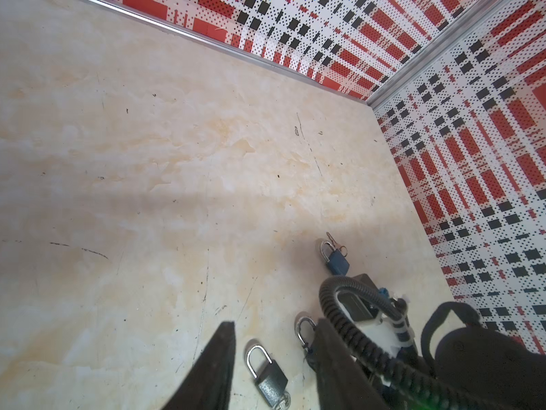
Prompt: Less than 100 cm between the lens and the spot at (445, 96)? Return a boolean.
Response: true

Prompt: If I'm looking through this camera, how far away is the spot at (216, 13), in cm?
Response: 44.5

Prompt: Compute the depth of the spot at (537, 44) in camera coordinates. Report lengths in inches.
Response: 19.3

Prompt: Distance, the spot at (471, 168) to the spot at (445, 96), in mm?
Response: 199

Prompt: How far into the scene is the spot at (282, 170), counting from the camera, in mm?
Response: 411

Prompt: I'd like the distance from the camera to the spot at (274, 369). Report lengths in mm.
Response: 270

